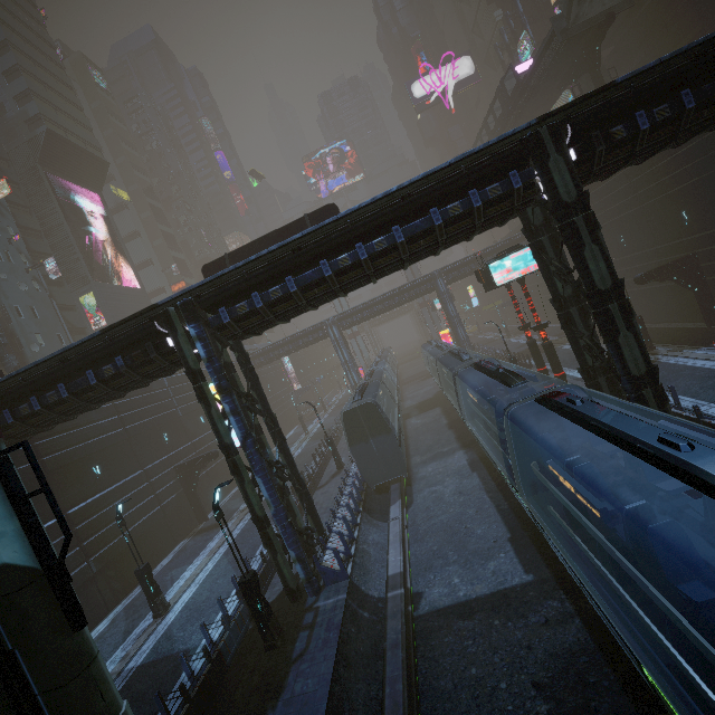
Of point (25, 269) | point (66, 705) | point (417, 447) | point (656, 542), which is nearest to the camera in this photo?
point (656, 542)

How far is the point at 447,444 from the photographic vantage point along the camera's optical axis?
84.1 ft

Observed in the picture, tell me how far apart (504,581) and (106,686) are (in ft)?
36.1

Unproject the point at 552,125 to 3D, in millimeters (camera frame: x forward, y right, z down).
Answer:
(11211, 6113, -7270)

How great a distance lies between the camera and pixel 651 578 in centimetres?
731

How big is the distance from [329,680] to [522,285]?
19.3 meters

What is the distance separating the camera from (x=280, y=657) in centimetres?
1127

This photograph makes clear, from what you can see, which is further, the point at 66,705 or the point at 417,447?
the point at 417,447

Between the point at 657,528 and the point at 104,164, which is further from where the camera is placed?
the point at 104,164

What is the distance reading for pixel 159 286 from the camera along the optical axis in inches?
2810

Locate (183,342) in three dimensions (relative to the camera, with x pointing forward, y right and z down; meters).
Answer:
(13.05, -6.34, -0.55)

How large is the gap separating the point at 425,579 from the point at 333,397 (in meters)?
58.1

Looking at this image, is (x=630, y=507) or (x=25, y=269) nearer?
(x=630, y=507)

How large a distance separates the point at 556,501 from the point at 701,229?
2276 cm

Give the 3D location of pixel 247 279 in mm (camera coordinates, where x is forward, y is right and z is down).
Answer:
(12391, -3814, -2691)

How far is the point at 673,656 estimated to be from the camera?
4969mm

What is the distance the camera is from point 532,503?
998cm

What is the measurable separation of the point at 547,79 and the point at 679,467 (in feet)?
134

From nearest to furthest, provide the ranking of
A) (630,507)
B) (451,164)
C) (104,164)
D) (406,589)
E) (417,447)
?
(630,507) → (451,164) → (406,589) → (417,447) → (104,164)

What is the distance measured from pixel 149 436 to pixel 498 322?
214 ft

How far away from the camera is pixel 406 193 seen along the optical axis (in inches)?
476

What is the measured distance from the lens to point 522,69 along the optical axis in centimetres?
3684

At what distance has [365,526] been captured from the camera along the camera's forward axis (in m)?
17.6
